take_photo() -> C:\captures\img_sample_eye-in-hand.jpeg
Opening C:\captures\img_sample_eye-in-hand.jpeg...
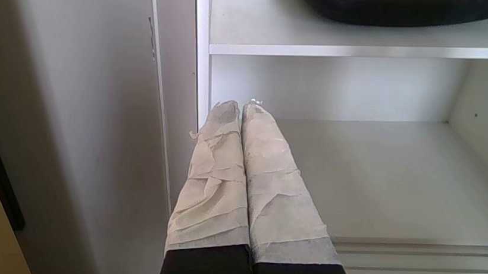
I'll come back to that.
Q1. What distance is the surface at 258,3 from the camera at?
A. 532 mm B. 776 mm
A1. B.

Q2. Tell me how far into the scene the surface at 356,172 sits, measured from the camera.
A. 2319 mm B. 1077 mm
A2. B.

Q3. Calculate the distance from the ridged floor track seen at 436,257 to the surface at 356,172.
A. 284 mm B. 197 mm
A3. A.

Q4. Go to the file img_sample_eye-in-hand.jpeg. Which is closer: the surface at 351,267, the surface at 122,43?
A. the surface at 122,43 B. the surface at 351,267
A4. A.

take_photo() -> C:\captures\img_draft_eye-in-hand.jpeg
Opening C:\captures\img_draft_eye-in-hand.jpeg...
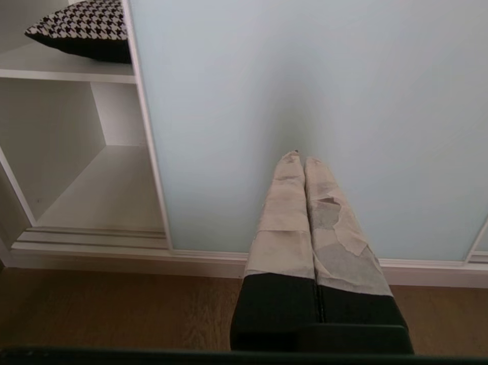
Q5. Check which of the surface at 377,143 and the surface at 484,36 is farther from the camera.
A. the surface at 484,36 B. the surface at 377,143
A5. B.

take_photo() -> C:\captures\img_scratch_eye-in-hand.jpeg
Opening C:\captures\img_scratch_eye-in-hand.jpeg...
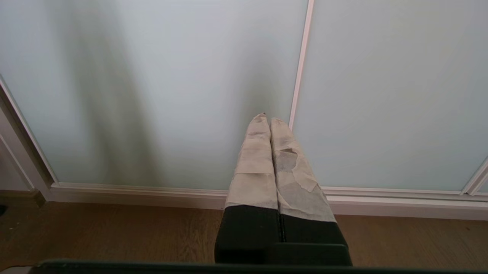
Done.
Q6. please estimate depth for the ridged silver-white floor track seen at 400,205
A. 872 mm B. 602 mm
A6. A.

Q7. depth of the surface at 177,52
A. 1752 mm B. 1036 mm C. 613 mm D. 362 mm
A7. C.

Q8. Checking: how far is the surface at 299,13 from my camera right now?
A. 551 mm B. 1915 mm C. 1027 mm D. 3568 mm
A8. A.

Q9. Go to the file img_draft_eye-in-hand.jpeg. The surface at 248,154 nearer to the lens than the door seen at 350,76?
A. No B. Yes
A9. A.

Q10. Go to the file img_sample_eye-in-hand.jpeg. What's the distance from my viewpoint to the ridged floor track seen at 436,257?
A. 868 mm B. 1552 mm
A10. A.

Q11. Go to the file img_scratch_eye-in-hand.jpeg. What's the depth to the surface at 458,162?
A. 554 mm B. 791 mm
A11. B.

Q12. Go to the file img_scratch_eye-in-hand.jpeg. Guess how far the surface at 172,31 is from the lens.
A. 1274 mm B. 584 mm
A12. B.

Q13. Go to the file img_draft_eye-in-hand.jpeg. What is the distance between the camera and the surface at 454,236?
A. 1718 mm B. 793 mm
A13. B.

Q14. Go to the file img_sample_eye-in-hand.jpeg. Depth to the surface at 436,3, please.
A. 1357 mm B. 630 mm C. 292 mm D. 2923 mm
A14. B.

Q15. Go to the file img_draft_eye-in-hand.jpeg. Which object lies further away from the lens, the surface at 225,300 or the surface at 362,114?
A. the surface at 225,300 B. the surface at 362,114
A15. A.

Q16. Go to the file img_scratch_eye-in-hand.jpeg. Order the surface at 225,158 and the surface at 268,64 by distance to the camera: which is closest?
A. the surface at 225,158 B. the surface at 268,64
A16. B.

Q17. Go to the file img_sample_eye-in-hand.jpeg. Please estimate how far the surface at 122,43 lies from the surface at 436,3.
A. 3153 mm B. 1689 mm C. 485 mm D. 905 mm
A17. C.

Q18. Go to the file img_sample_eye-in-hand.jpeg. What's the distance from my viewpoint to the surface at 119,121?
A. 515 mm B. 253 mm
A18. A.

